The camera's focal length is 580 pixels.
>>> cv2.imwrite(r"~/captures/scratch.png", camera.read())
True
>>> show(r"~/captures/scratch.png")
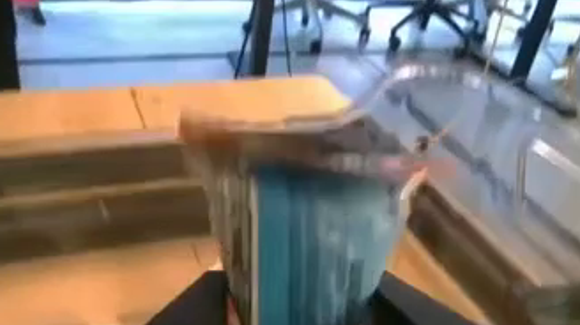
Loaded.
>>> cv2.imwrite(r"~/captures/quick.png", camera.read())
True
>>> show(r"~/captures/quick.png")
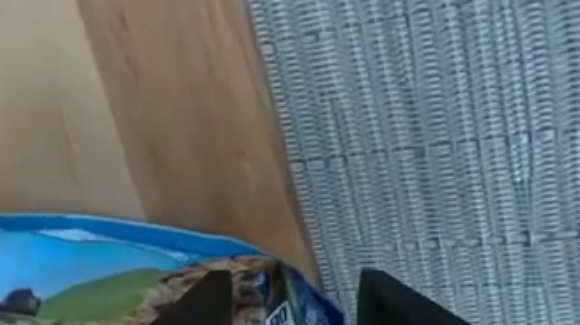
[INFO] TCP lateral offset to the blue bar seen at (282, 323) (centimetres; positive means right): -0.2
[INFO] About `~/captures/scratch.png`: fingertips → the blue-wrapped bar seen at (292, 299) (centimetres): 2.1
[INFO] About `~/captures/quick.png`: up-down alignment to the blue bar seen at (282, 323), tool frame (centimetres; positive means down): +1.0
